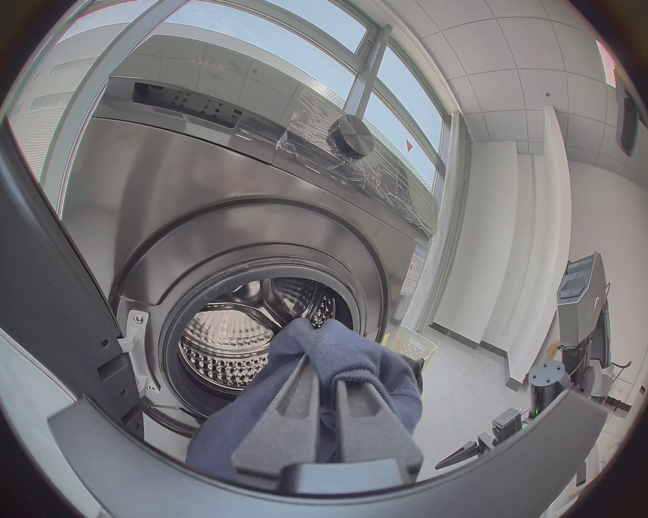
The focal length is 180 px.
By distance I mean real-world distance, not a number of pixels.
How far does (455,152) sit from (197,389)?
251.5 centimetres

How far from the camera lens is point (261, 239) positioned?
18.5 centimetres

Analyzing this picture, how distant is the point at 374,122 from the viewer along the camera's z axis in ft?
3.411

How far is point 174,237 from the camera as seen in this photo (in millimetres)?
135

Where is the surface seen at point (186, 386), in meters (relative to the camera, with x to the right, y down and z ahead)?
(-0.201, 0.187, 0.177)

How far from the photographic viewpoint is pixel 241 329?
48.3cm

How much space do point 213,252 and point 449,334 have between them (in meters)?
2.601

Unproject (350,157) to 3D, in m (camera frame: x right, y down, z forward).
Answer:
(0.034, -0.126, 0.199)

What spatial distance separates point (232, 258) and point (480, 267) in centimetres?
248.6

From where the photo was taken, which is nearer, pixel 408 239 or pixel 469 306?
pixel 408 239

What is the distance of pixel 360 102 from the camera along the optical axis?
86.9cm

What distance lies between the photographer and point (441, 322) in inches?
76.50

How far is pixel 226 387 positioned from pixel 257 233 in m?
0.312

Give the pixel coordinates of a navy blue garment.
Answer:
(357, 350)

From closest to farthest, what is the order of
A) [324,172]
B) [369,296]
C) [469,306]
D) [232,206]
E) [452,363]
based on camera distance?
1. [232,206]
2. [324,172]
3. [369,296]
4. [452,363]
5. [469,306]

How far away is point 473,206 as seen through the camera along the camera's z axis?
69.92 inches

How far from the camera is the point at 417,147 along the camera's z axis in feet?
4.607
